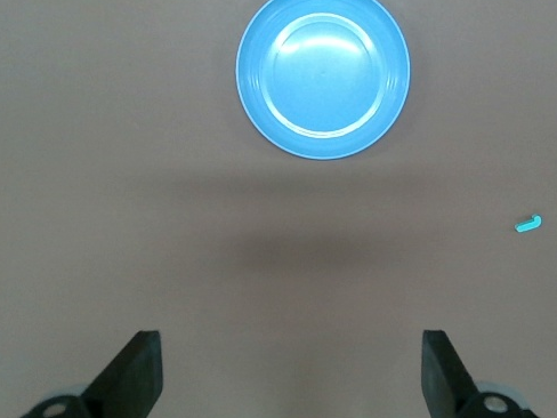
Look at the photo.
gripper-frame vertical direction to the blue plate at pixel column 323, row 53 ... up
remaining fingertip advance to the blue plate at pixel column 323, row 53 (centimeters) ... 36.6
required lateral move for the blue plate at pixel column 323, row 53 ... right
